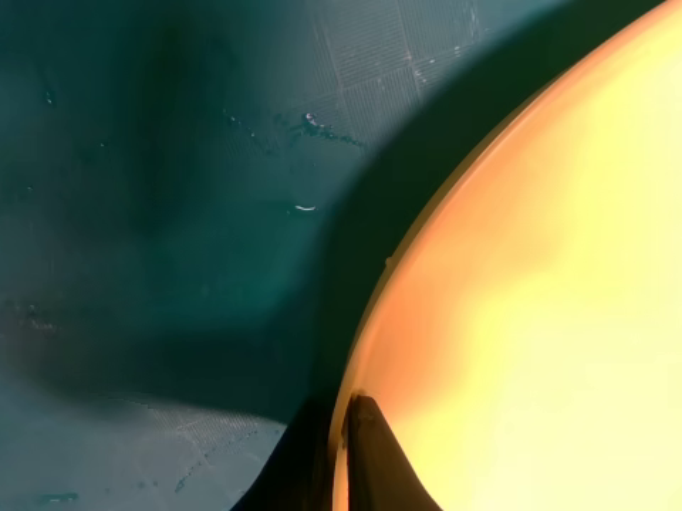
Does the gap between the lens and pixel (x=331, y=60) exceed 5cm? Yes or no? Yes
